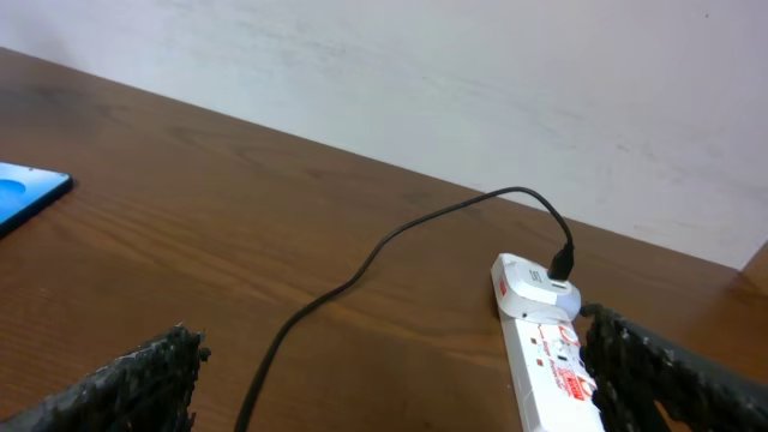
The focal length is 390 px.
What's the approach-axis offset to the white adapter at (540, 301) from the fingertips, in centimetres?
That'd be 19.7 centimetres.
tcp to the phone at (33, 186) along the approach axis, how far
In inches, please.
10.0 inches ahead.
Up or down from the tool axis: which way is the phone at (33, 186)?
It's down in the gripper's frame.
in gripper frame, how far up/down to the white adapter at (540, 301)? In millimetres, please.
The gripper should go 133 millimetres down.
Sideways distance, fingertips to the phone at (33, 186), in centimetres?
Should be 31.6 centimetres left.
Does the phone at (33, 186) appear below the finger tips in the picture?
No.
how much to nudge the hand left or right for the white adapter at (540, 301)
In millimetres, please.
134 millimetres right, roughly.
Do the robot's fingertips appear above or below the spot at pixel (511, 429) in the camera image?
The robot's fingertips appear above the spot at pixel (511, 429) in the camera image.
